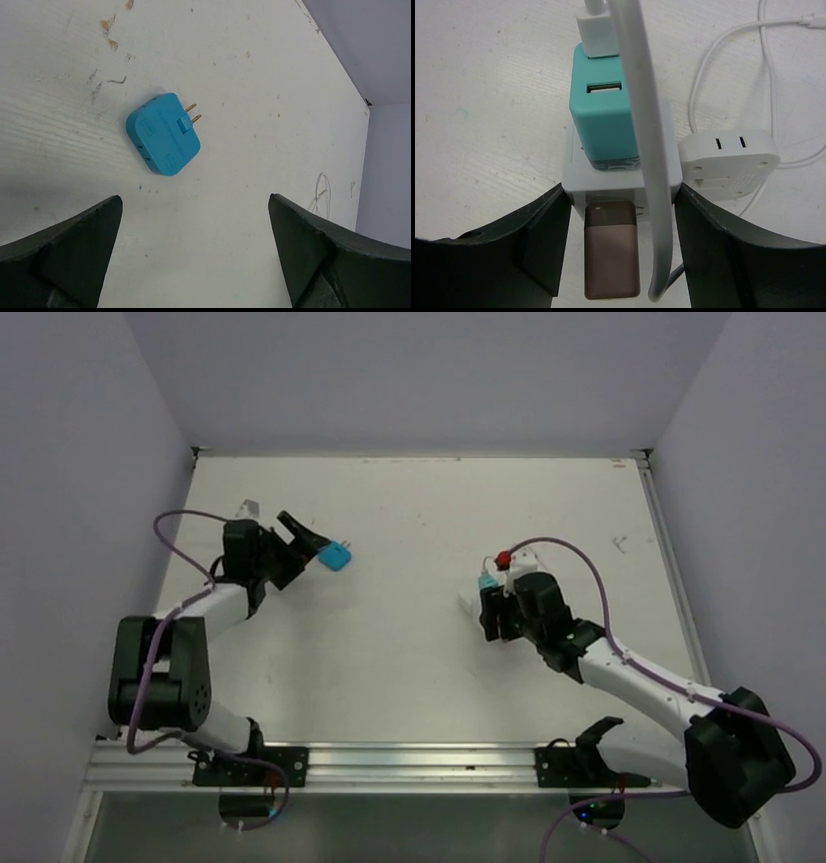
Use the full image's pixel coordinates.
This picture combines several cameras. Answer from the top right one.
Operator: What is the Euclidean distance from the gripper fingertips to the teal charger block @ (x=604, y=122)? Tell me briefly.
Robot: The straight-line distance between the gripper tips and the teal charger block @ (x=604, y=122) is 0.055 m.
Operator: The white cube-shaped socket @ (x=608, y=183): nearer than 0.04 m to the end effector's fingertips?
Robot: Yes.
